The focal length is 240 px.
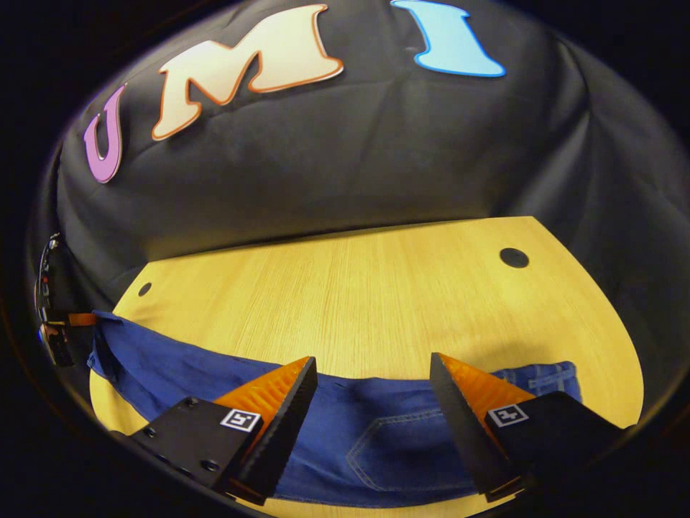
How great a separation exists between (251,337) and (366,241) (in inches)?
10.88

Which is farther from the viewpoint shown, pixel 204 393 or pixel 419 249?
pixel 419 249

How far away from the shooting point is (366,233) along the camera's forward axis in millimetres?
456

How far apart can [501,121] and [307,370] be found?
0.497 metres

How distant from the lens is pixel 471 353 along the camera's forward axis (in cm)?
21.0

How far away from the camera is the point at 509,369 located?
17.2 cm

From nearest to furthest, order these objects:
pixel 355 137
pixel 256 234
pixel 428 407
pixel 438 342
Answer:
pixel 428 407 < pixel 438 342 < pixel 355 137 < pixel 256 234

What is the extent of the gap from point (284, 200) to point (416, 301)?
0.304 metres

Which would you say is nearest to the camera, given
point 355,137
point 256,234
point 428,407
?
point 428,407

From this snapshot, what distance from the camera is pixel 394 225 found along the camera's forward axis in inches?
18.01

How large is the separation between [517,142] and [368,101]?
301 mm

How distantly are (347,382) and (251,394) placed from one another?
151 millimetres

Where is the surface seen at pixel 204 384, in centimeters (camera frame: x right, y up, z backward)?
(-18.3, -17.3, -20.7)

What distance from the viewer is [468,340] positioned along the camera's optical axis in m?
0.225

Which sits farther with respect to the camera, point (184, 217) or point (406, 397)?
point (184, 217)

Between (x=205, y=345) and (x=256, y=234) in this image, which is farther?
(x=256, y=234)

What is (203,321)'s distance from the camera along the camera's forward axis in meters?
0.332

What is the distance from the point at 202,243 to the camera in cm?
48.2

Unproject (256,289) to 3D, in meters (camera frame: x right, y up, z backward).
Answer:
(-0.153, -0.058, -0.377)

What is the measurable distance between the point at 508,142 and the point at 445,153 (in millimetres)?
145

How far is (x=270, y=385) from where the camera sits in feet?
0.335

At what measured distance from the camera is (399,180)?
1.245 feet

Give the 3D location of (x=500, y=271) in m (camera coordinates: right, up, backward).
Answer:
(0.242, -0.021, -0.301)
